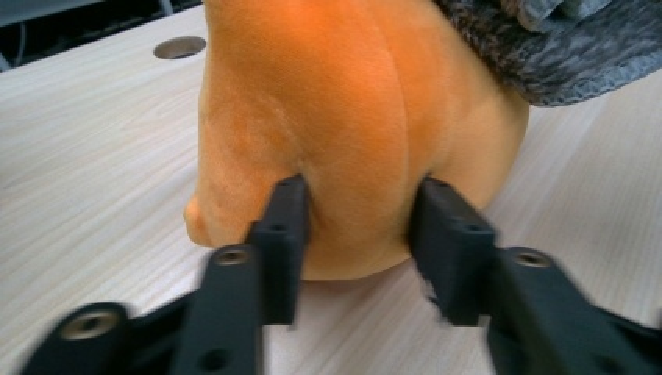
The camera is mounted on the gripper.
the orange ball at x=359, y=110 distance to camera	0.10 m.
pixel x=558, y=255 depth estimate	0.16 m.
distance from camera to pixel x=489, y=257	0.07 m.
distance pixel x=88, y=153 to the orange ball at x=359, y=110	0.21 m.
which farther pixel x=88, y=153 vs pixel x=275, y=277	Pixel x=88, y=153.
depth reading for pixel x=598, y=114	0.23 m.
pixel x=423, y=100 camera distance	0.10 m.
